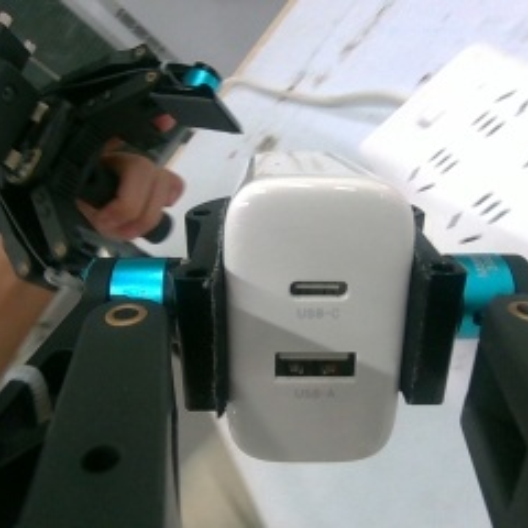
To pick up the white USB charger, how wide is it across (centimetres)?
3.3
